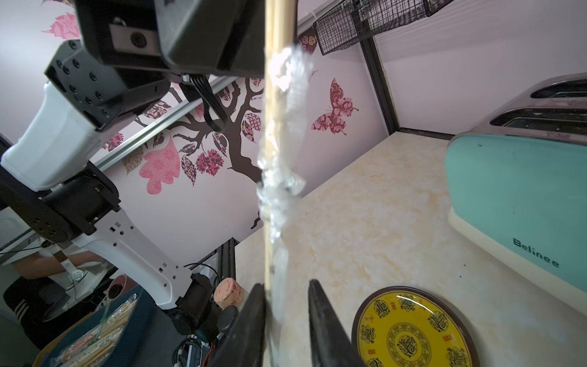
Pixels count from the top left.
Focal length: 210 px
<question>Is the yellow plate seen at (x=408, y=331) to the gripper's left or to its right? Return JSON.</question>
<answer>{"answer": "right"}</answer>
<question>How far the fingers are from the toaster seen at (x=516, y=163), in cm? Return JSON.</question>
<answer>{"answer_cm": 28.9}</answer>
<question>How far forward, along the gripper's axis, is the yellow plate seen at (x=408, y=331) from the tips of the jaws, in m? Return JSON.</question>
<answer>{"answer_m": 0.112}</answer>
